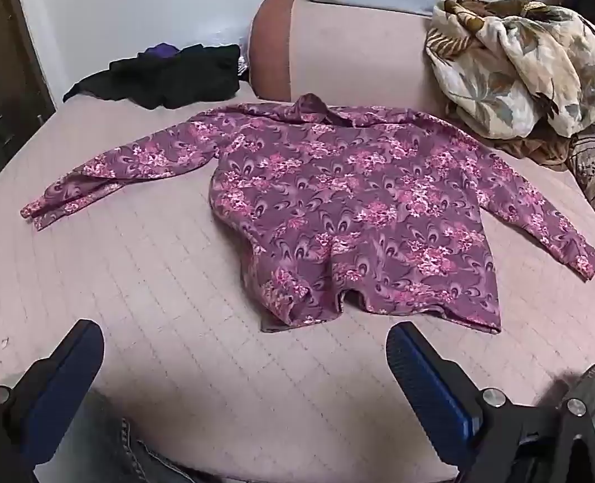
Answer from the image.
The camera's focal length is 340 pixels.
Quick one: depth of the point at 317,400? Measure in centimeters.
Approximately 31.8 cm.

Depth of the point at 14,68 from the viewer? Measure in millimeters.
Estimated at 940 mm.

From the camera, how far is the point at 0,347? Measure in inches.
Roughly 12.0 in from the viewpoint.

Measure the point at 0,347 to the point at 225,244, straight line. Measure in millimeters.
Roughly 346 mm in a straight line.

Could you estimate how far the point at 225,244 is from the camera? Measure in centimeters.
About 44.0 cm from the camera.

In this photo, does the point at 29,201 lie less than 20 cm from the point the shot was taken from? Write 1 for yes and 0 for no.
0

